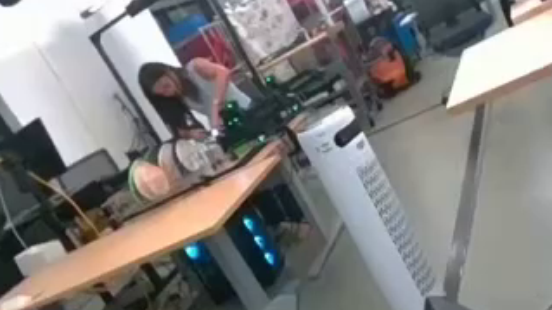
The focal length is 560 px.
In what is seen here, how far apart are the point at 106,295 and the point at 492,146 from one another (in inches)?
109.62

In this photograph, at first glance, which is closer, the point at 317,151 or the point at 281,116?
the point at 317,151

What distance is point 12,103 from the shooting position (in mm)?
4492

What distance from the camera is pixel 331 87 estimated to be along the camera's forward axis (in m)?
4.980

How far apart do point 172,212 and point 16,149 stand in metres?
1.197

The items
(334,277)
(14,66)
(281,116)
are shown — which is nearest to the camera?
(334,277)

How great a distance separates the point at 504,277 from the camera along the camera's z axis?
6.476 ft

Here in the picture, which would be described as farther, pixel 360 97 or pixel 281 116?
pixel 360 97

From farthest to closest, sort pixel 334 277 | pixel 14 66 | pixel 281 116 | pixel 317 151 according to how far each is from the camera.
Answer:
pixel 14 66 > pixel 281 116 > pixel 334 277 > pixel 317 151

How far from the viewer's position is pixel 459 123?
3945mm

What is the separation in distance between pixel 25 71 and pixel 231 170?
2.523 metres

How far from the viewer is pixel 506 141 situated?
124.79 inches

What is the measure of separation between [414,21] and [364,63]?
23.15 inches

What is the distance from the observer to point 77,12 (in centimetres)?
492.8

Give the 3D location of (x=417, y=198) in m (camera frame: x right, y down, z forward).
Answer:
(0.805, 0.246, 3.120)

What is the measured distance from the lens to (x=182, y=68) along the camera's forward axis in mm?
3328

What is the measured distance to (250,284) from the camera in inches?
98.87

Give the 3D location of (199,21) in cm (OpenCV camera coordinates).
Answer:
(-48.4, -85.2, 380.0)

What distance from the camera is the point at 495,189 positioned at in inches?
105.82

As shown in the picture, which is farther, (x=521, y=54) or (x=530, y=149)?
(x=530, y=149)

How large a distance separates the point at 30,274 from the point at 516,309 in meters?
2.689

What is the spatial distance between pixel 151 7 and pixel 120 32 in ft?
0.819

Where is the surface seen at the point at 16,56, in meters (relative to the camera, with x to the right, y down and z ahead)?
(-2.007, -0.750, 4.598)
